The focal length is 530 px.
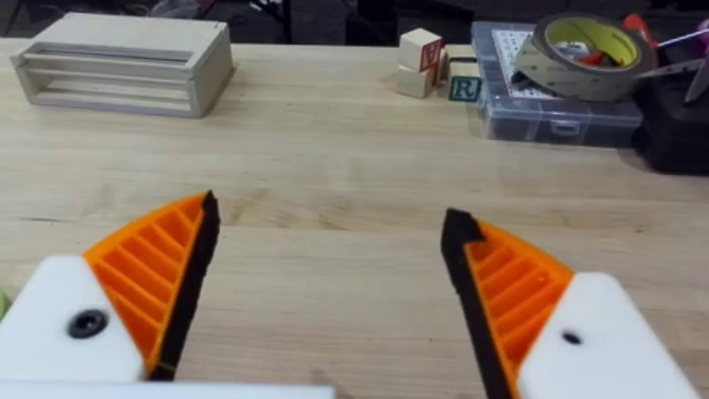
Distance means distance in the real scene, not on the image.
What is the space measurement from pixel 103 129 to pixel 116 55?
0.080 meters

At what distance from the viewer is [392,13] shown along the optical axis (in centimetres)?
148.4

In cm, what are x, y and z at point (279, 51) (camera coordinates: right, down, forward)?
(-8.9, -17.7, 62.3)

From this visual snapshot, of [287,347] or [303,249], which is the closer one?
[287,347]

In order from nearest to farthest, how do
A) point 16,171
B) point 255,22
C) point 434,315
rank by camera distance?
point 434,315 → point 16,171 → point 255,22

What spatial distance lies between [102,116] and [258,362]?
0.324 meters

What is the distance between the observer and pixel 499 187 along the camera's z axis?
0.448m

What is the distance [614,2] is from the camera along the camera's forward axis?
9.901 feet

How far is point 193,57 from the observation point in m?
0.489

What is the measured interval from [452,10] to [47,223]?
8.741 ft

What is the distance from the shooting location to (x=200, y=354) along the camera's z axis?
1.042 ft

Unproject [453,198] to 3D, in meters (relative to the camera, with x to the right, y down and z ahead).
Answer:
(0.080, -0.001, 0.435)

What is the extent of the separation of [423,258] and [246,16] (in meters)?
2.725

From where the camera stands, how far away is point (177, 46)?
50.4 cm

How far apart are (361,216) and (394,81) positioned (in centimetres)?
21.9

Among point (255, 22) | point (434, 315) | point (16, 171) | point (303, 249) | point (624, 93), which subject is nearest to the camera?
point (434, 315)

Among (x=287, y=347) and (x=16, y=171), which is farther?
(x=16, y=171)

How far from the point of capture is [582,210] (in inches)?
16.94

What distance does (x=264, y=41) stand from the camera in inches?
102.11

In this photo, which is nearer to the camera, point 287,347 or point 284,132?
point 287,347

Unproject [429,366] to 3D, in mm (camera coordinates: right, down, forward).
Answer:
(44, 99, 320)

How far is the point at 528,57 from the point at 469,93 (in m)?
0.067

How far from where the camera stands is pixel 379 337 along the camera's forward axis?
334mm
